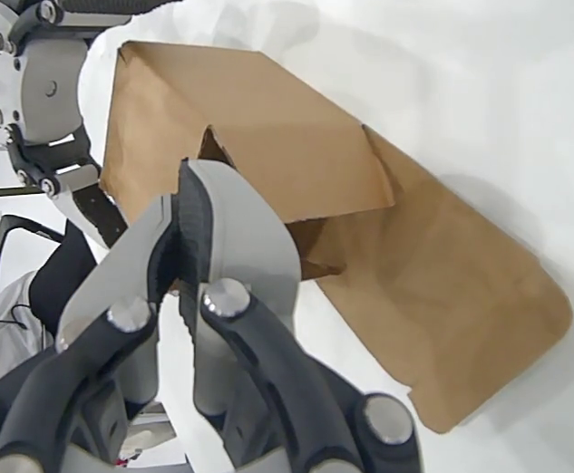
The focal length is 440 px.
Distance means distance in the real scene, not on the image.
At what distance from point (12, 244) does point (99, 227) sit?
974mm

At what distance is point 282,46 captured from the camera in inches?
8.35

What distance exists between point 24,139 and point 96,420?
0.176m

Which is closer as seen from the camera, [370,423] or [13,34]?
[370,423]

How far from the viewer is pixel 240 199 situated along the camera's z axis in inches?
4.02

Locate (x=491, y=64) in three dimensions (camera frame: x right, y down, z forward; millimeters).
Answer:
(65, -56, 146)

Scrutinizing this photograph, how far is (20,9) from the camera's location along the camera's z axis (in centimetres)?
17.1

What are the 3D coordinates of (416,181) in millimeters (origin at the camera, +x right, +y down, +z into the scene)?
(47, -21, 170)

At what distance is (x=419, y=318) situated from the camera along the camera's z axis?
17.9 centimetres

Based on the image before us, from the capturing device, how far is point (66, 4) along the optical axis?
0.141 meters

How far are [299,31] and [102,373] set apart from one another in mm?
183

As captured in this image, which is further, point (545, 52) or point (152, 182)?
point (152, 182)

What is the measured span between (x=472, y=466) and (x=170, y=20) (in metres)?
0.301

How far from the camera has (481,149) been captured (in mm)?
155

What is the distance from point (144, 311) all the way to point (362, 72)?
0.143 m

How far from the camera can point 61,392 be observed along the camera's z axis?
66mm

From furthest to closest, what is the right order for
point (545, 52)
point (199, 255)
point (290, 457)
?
point (545, 52) → point (199, 255) → point (290, 457)

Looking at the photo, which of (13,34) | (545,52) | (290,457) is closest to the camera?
(290,457)

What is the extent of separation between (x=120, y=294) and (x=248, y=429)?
0.037 m

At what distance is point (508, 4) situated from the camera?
13.8 cm

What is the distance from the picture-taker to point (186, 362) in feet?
1.204

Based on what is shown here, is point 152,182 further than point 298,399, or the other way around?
point 152,182

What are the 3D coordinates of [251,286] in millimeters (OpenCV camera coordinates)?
(-8, 10, 96)
